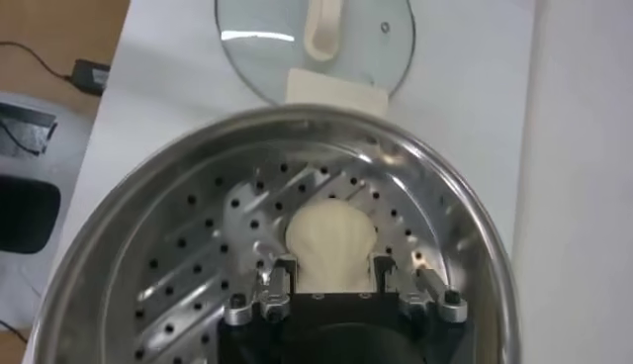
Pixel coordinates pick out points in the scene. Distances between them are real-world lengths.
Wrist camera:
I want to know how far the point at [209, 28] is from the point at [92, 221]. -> 32.9 cm
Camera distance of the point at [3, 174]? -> 74.5 cm
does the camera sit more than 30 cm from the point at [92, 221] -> no
